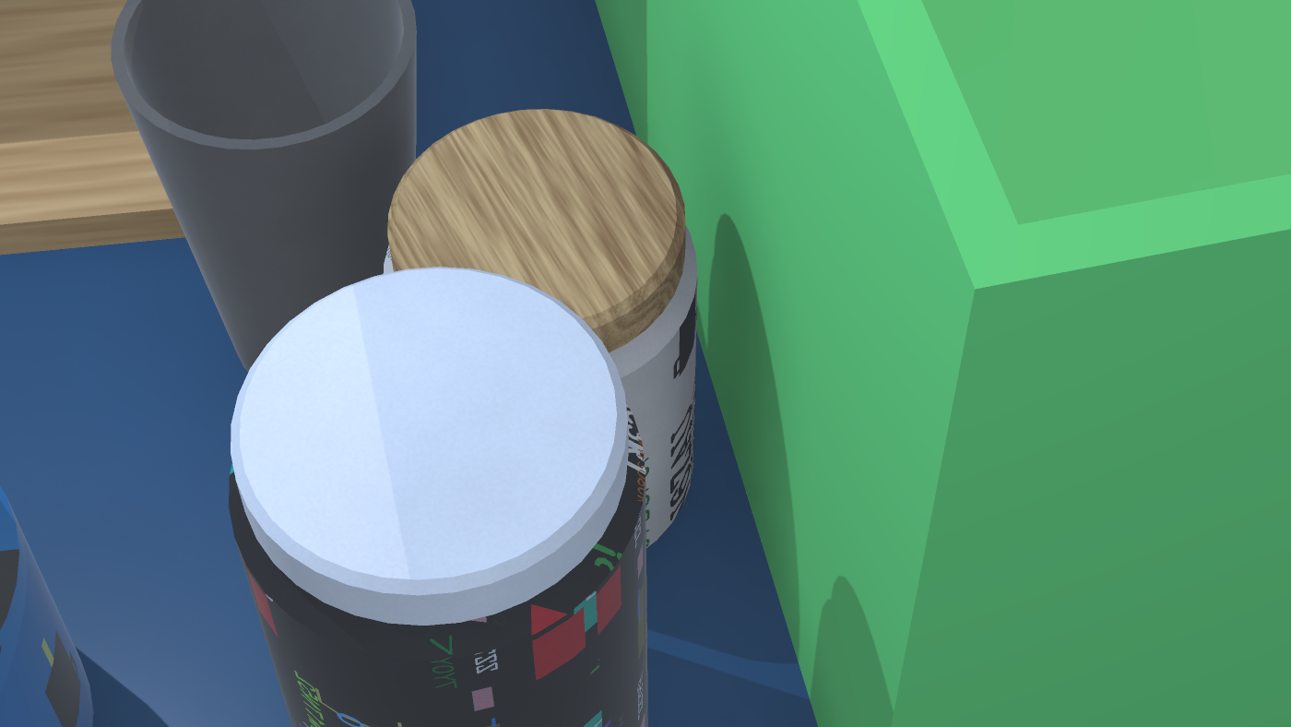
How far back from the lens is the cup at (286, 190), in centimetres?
~49.7 centimeters
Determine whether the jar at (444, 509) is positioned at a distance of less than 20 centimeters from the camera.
no
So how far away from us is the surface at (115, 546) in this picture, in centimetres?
~55.4 centimeters
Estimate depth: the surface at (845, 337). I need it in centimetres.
~41.5 centimeters
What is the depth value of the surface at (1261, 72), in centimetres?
~64.5 centimeters
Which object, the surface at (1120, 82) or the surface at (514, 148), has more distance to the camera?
the surface at (1120, 82)
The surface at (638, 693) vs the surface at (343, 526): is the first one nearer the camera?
no
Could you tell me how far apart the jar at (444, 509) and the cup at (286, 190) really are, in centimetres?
~13.2 centimeters
